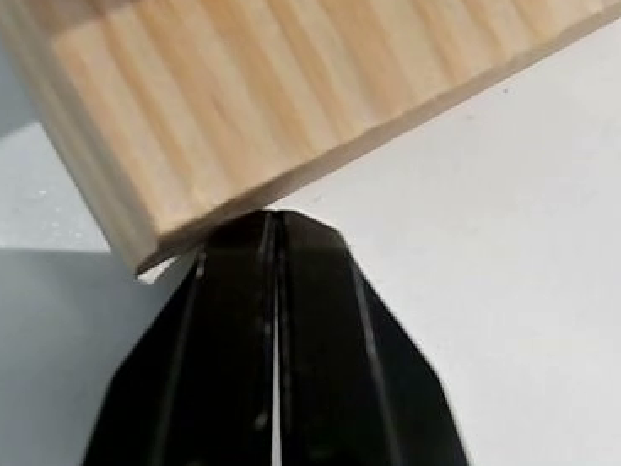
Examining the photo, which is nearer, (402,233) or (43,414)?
(43,414)

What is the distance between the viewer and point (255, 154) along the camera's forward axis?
0.083m

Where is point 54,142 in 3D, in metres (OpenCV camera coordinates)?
(-0.048, -0.017, 0.092)

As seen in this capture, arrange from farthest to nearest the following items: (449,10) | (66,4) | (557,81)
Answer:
(557,81) → (449,10) → (66,4)

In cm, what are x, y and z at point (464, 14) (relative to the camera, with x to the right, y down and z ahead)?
(3.1, -4.4, 10.4)

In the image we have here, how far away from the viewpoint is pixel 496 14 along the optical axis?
4.20 inches

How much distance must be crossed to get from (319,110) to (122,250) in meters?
0.043

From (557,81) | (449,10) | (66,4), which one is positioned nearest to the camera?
(66,4)

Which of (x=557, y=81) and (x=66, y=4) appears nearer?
(x=66, y=4)

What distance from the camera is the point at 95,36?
0.076 meters

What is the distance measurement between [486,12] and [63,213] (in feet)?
0.306

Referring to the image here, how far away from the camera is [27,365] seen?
86 mm

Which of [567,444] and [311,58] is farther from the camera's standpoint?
[567,444]

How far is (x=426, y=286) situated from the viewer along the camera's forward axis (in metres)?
0.108

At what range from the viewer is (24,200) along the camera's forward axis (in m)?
0.090

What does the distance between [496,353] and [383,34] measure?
6.8 cm

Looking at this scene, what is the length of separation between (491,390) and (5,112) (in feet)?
0.358

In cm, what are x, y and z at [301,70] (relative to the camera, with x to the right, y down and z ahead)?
(-0.2, -2.9, 8.8)

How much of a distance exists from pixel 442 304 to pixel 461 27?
0.056 m

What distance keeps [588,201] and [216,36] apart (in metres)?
0.095

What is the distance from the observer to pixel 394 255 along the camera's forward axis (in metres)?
0.106

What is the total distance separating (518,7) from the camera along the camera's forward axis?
4.30 inches

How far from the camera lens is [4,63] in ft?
0.306
